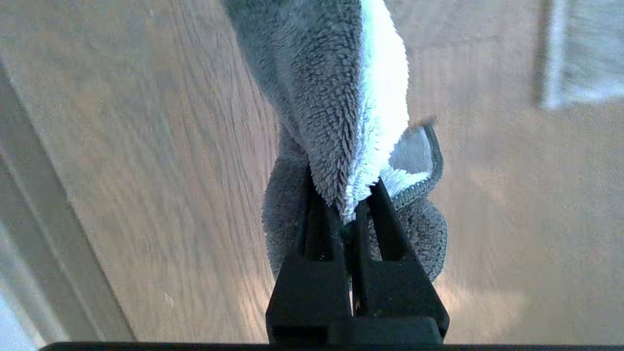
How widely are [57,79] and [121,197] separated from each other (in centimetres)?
10.4

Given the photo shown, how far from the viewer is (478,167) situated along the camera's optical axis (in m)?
0.257

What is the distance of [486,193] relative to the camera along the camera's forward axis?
0.873 ft

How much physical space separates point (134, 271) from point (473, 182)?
1.071ft

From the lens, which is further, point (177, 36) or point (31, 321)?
point (31, 321)

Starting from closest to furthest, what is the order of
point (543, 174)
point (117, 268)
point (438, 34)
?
point (438, 34), point (543, 174), point (117, 268)

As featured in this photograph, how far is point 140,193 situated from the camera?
27.9 centimetres

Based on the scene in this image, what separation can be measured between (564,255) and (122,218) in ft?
1.328

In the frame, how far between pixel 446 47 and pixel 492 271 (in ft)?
0.687

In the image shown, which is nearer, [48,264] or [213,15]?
[213,15]

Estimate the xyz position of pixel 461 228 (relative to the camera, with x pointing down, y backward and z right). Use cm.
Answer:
(4.1, -28.2, 13.3)

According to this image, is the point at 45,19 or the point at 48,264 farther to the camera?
the point at 48,264

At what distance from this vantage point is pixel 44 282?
26.9 cm

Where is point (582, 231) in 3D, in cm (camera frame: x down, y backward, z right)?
(4.3, -27.6, 23.8)

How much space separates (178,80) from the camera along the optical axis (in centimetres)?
23.7

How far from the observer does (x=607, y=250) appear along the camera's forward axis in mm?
282

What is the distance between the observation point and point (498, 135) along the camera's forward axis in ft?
0.801

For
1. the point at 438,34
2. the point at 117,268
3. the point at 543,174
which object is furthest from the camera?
the point at 117,268

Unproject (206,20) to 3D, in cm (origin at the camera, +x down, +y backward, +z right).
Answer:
(-11.3, -21.9, -7.3)

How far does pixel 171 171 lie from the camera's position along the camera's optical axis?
0.884 ft

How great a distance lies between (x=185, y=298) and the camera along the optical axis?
1.077ft

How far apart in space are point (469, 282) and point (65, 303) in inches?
14.81

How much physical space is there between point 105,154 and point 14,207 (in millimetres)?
76
